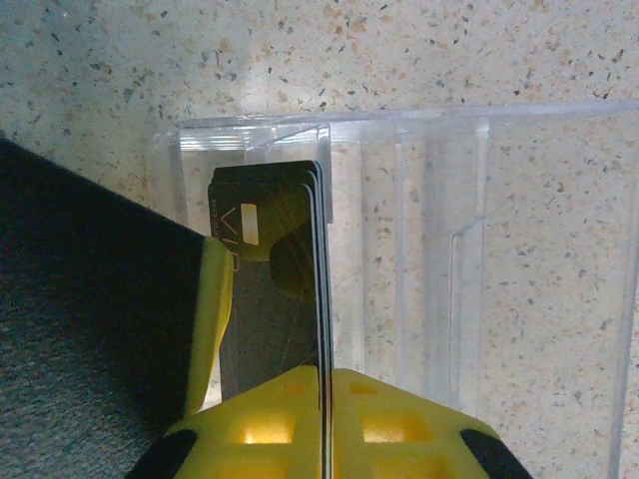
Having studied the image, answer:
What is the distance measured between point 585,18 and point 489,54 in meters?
0.038

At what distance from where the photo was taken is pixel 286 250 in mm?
97

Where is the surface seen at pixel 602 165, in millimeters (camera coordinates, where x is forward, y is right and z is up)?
(149, 109, 30)

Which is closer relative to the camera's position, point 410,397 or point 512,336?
point 410,397

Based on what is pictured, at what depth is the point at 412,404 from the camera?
2.81 inches

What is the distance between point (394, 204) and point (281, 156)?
44mm

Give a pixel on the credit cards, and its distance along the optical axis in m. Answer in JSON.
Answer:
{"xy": [275, 299], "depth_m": 0.102}

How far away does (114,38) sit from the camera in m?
0.120

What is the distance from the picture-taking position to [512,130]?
0.142 m

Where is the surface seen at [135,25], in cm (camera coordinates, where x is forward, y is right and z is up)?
(12.1, -5.8, 6.8)

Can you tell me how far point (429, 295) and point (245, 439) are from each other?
3.79 inches

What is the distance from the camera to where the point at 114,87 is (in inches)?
4.83

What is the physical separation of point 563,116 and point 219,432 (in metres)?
0.155

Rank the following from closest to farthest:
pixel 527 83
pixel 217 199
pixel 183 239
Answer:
pixel 183 239
pixel 217 199
pixel 527 83

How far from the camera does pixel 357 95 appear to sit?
0.133 metres

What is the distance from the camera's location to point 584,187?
0.490 ft

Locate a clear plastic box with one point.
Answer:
(419, 249)

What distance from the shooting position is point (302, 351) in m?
0.097

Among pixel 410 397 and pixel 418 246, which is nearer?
pixel 410 397
